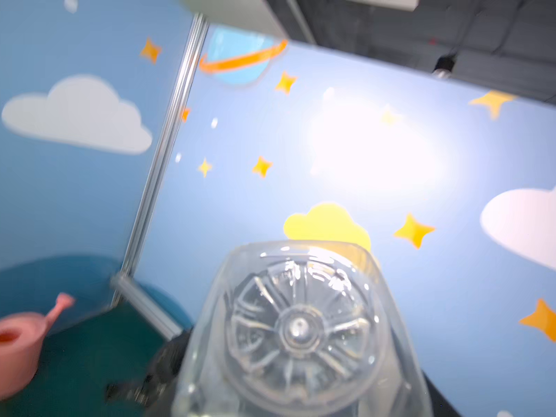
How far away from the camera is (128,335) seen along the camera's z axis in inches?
30.15

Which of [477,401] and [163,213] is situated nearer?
[477,401]

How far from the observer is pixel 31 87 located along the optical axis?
0.50 m

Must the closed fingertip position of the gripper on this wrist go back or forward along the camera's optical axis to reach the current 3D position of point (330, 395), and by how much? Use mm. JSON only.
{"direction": "back", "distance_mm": 35}

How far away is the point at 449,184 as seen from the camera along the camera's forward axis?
1.494 ft

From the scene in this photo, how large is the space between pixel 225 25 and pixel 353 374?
84.1 cm

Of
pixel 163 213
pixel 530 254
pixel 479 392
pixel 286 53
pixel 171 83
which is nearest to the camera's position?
pixel 530 254

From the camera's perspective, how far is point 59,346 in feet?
2.23

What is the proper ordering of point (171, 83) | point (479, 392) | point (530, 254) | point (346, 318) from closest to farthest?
point (346, 318) < point (530, 254) < point (479, 392) < point (171, 83)

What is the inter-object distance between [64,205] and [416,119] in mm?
878

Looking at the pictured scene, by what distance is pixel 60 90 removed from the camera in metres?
0.54

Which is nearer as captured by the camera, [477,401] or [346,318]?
[346,318]

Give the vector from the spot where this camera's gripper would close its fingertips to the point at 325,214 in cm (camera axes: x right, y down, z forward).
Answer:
(11.4, -3.2, 47.5)

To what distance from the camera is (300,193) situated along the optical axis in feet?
1.96

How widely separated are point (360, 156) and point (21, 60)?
2.360ft

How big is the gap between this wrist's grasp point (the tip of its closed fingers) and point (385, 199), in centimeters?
48.1

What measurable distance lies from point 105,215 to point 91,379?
392 mm

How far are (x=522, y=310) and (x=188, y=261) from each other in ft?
2.70

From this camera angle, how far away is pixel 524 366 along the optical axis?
1.393 feet

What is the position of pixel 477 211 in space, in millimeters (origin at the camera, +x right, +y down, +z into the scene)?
(393, 5, 438)

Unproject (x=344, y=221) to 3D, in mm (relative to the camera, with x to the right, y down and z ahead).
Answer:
(161, 26, 553)

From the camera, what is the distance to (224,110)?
0.68 m

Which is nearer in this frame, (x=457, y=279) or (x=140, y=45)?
(x=457, y=279)

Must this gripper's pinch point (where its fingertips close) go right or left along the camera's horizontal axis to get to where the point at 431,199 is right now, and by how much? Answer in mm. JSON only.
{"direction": "right", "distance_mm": 318}

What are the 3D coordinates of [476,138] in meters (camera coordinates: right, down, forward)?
(0.393, -0.129, 0.430)

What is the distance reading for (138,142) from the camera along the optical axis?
719mm

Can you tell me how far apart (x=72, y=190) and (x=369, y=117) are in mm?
767
